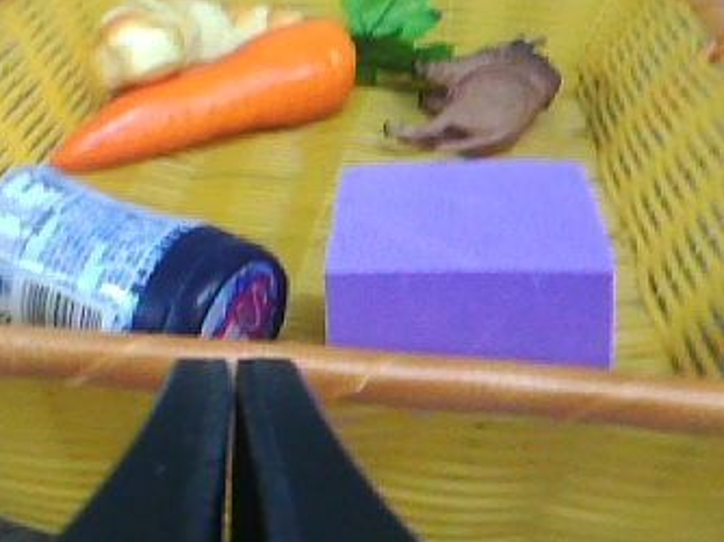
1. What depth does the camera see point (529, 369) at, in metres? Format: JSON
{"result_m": 0.193}
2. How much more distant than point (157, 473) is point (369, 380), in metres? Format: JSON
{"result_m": 0.100}
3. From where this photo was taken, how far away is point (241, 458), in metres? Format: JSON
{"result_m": 0.097}
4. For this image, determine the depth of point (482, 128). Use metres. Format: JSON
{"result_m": 0.417}
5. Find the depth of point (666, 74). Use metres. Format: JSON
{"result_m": 0.390}
